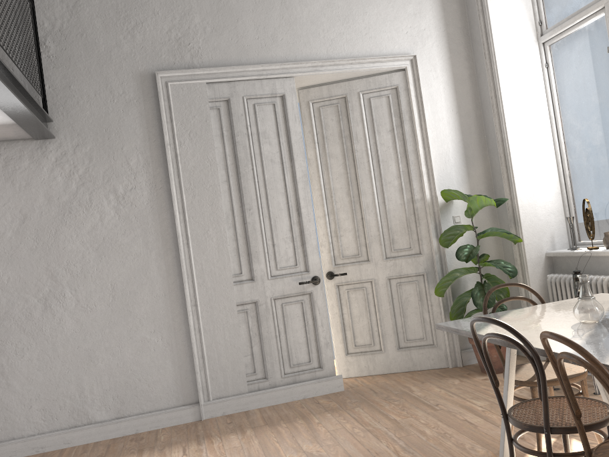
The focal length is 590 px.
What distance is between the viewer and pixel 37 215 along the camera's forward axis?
15.7 ft

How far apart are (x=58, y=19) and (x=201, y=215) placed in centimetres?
198

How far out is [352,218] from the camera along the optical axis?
5.65 m

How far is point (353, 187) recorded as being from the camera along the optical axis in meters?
5.65

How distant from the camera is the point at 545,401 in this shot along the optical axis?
2359 millimetres

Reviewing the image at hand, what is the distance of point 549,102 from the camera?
5392 millimetres

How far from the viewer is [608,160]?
4.84 metres

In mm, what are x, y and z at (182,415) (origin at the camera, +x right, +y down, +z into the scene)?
(-1004, 1536, 4902)

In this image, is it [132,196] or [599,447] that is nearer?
[599,447]

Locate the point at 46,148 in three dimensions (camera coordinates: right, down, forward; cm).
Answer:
(-208, -65, 481)

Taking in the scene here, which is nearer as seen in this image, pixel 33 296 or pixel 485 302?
pixel 485 302

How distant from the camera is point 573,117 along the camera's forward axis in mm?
5181

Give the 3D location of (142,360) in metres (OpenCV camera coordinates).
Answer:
(-1.32, 1.08, 4.88)

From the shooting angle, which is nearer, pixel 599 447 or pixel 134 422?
pixel 599 447

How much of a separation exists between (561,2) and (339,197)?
2602mm

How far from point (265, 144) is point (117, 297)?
1799 millimetres

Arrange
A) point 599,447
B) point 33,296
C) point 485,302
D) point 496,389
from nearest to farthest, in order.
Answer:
point 599,447 → point 496,389 → point 485,302 → point 33,296

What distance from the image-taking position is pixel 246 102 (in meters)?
5.22

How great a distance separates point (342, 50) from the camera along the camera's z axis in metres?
5.40

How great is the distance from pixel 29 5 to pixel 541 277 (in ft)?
16.2

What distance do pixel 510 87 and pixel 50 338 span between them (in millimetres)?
4480

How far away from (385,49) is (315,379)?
3071mm

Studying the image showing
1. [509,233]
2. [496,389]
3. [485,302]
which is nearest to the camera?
[496,389]
